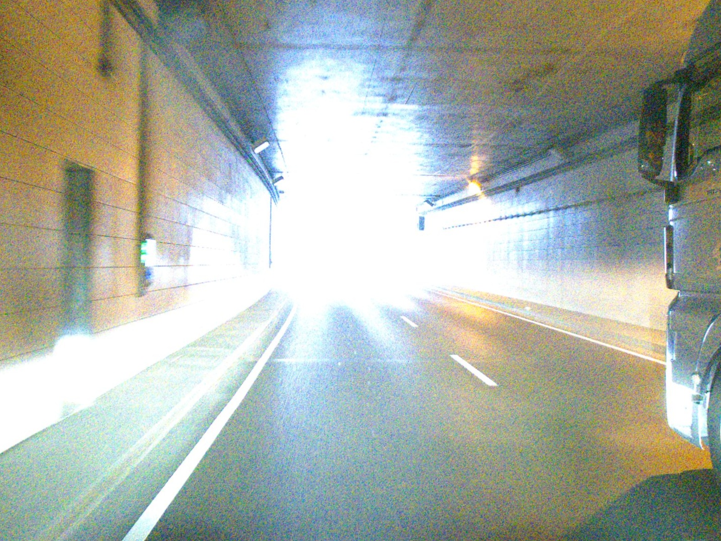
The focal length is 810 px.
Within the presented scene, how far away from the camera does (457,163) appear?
2836 centimetres

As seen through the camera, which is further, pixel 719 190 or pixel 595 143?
pixel 595 143

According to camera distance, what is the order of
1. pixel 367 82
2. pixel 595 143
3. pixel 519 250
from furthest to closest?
1. pixel 519 250
2. pixel 595 143
3. pixel 367 82

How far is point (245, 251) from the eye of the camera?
71.6ft

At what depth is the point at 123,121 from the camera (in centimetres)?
870

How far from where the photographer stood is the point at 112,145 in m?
8.24

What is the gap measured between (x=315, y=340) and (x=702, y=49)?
10.8 meters

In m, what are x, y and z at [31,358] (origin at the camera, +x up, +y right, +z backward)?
(-0.64, -2.48, -6.11)

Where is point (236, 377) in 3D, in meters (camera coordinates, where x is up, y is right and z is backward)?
(-1.33, -1.62, -10.58)

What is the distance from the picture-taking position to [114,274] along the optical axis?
838 cm

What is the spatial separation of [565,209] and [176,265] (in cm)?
1406

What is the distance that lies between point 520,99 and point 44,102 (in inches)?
469

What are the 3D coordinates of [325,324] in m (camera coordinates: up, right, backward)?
(-1.22, -0.85, -19.40)

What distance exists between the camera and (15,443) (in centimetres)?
585

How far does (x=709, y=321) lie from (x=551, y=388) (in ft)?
14.4

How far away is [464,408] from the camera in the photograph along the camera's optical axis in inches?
335

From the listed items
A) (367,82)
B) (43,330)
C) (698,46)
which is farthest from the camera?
(367,82)

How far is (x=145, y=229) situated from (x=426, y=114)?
1003 cm

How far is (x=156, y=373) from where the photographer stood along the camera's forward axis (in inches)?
381

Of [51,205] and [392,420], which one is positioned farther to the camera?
[392,420]

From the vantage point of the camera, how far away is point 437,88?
51.2 ft

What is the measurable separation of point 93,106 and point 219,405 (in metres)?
3.17

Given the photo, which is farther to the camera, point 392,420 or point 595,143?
point 595,143
